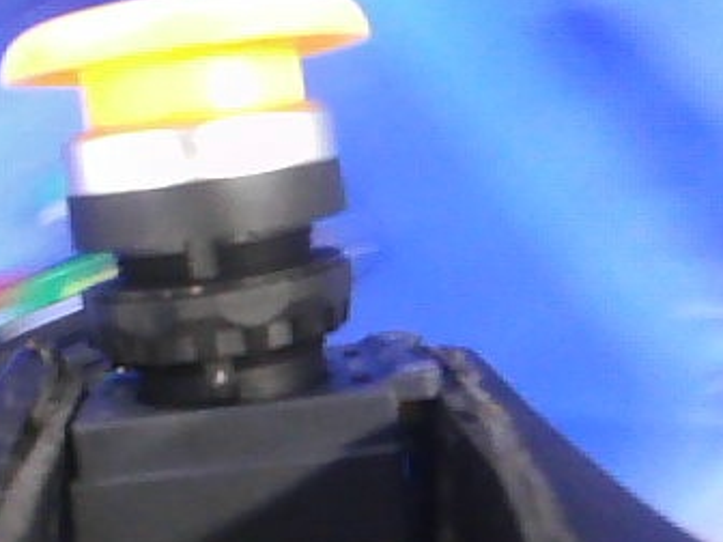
Work out how far pixel x=143, y=405 is from the camera's viewpoint. Measure in cm.
About 9.6 cm.
Camera distance of pixel x=315, y=295? Measure in cm.
About 9.8 cm.
Distance of pixel x=364, y=463 from the lens? Measure in cm.
About 9.5 cm.
Range to pixel x=123, y=93? Measure in cm.
About 9.2 cm.
In this photo, does pixel x=147, y=459 lie less than 20 cm from the point the shot was taken from? Return a boolean.
True
